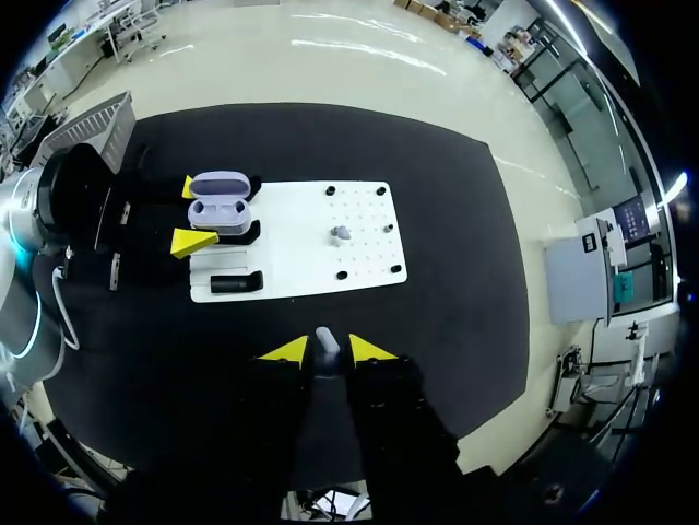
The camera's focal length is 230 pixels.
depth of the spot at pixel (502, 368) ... 35.4 cm
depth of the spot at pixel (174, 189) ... 15.0 cm
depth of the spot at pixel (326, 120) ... 36.3 cm
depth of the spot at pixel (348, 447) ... 25.4 cm
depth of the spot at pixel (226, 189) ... 15.5 cm
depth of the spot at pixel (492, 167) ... 47.4 cm
